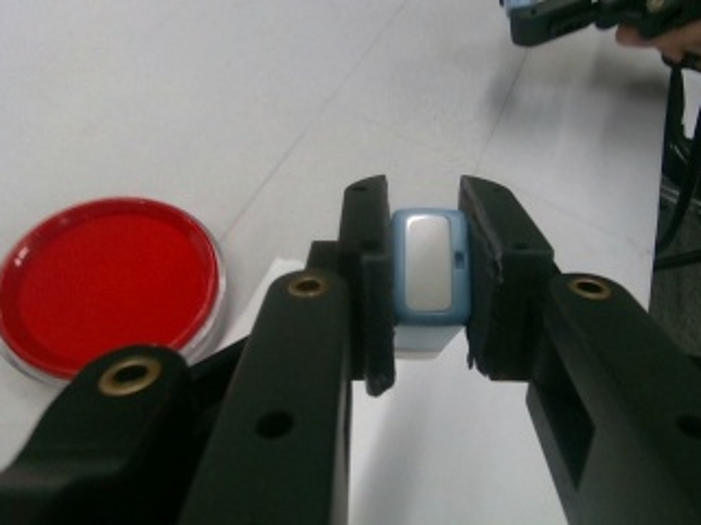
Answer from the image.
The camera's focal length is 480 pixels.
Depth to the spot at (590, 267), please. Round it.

23 cm

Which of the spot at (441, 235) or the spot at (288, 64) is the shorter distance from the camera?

the spot at (441, 235)

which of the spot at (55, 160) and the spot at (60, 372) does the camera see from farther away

the spot at (55, 160)

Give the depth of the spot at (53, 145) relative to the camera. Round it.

23 cm

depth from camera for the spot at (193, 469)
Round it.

7 cm

